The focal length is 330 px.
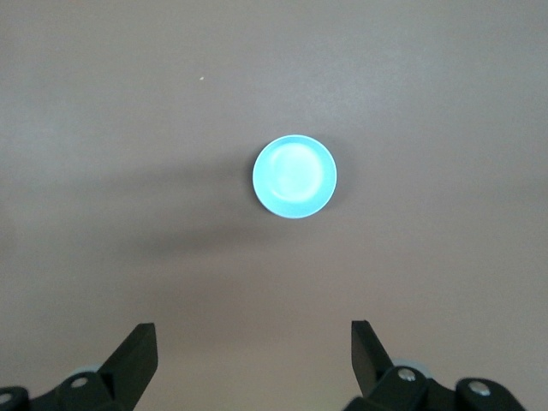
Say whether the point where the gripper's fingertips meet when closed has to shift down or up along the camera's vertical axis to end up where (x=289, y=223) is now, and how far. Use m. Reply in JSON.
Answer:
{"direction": "up", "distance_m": 0.033}

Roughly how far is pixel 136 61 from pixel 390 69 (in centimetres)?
37.4

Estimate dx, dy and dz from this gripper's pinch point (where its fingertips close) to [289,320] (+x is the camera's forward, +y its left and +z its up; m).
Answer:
(0.419, -0.035, -0.141)

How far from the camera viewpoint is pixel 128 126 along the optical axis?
1.657 ft

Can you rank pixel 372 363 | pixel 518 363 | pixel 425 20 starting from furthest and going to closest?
pixel 518 363, pixel 425 20, pixel 372 363

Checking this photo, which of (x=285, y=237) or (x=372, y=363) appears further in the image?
(x=285, y=237)

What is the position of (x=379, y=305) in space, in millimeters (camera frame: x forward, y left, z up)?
(574, -180, -171)

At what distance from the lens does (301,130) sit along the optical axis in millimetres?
507

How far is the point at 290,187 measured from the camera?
522 mm

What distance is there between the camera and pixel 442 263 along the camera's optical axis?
55.5cm

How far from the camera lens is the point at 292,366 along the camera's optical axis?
1.982 ft

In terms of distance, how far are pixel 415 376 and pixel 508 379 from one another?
691 mm

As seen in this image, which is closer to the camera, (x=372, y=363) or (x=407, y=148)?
(x=372, y=363)

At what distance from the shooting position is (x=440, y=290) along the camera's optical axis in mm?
567

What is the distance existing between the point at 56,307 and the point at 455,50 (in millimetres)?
773

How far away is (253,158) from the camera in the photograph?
517 millimetres

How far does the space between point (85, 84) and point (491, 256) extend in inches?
27.63

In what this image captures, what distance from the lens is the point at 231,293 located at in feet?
1.872

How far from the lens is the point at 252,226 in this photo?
1.780 feet

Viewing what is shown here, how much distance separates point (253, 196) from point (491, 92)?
39.2 centimetres

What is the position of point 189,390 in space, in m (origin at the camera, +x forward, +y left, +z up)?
(0.617, 0.162, -0.346)

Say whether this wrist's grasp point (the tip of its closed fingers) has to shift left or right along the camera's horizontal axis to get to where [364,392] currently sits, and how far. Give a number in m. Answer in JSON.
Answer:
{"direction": "right", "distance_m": 0.047}

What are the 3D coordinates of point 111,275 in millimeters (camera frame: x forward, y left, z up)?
(565, 282, -117)

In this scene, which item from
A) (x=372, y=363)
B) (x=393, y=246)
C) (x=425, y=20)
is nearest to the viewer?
(x=372, y=363)

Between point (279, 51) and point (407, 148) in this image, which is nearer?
point (279, 51)

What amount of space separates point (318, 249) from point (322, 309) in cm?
11.1

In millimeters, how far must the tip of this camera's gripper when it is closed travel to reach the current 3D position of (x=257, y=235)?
383
